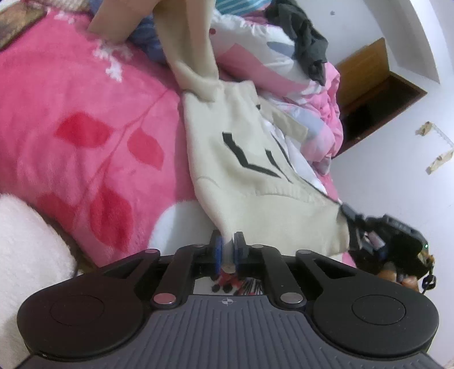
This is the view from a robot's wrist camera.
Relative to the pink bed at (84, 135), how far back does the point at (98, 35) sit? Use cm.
7.2
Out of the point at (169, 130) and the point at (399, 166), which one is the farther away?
point at (399, 166)
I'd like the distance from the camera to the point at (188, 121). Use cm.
26.5
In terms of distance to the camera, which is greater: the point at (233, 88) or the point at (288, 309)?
point at (233, 88)
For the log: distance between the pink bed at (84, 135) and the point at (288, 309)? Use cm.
18.3
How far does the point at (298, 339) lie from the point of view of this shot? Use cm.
4.3
